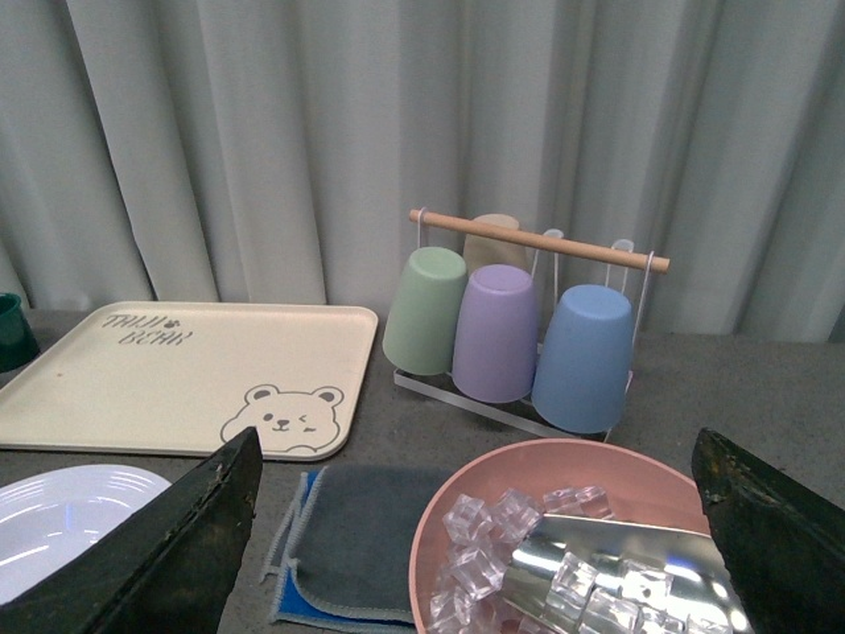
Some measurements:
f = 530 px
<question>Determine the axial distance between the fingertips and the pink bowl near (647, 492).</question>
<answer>~17.0 centimeters</answer>
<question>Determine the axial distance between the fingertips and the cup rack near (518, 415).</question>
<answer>~32.7 centimeters</answer>
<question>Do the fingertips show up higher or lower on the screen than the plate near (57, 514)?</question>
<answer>higher</answer>
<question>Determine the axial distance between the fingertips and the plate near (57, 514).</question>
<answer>~20.4 centimeters</answer>
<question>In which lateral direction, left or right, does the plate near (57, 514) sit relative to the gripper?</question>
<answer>left</answer>
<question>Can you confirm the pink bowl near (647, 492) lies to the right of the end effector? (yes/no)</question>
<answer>yes</answer>
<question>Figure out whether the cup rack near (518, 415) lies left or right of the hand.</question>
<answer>right</answer>
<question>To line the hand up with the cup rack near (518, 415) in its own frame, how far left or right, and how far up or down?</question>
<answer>right: 8.4 centimeters, down: 26.8 centimeters</answer>
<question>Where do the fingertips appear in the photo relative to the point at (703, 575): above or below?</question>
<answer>above</answer>
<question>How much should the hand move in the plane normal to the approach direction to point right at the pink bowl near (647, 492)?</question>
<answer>right: 14.1 centimeters, down: 20.1 centimeters</answer>
